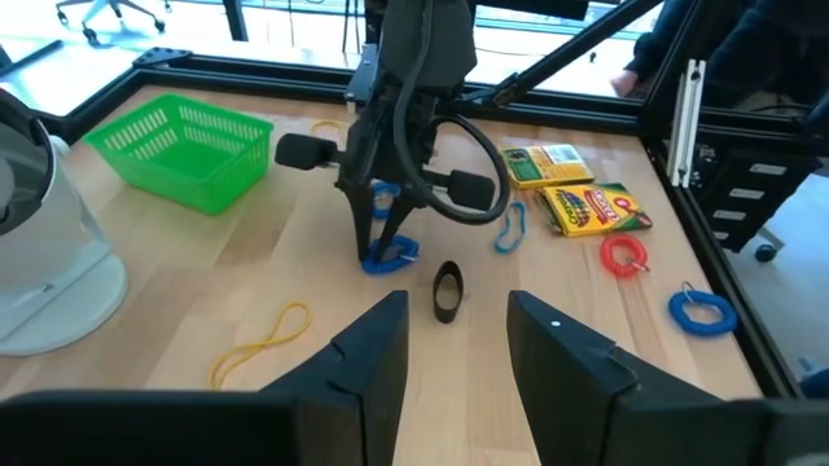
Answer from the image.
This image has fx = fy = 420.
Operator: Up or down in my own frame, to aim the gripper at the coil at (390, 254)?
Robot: It's down.
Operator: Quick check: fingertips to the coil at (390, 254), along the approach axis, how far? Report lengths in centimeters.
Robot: Roughly 27.0 centimetres.
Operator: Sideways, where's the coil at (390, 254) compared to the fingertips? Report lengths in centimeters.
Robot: About 3.7 centimetres left.
